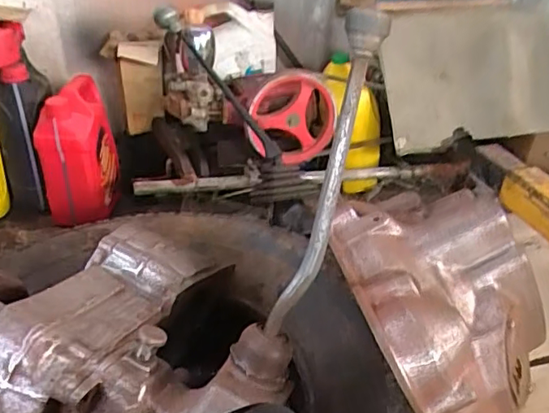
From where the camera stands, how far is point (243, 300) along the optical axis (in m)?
0.826

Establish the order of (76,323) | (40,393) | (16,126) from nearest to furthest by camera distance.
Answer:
(40,393), (76,323), (16,126)

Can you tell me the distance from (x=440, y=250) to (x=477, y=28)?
2.741ft

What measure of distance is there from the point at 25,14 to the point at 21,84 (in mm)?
205

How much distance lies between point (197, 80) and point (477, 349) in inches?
29.82

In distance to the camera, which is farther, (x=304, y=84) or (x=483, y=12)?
(x=483, y=12)

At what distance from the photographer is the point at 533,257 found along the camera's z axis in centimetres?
115.2

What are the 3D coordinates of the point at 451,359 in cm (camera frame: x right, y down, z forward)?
(15.7, 13.6, 49.2)

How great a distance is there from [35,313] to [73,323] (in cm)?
4.1

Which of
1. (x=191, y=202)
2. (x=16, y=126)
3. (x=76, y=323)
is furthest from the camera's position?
(x=191, y=202)

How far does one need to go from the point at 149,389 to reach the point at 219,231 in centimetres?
39.6

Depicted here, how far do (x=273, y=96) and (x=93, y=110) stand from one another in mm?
370

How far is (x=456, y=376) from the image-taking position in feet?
1.639

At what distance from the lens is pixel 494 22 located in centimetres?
125.9

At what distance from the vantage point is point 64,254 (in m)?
0.847

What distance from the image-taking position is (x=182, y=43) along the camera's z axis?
121.8 centimetres

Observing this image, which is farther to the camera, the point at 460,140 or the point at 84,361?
the point at 460,140

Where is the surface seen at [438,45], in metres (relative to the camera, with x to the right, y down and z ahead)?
(0.355, -0.348, 1.204)

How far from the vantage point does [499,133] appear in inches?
45.64

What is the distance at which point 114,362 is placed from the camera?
531 millimetres

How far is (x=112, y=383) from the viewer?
511 millimetres

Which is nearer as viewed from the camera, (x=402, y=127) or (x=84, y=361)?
(x=84, y=361)

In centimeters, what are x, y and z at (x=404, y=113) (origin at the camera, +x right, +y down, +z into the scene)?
(27.8, -19.8, 118.3)
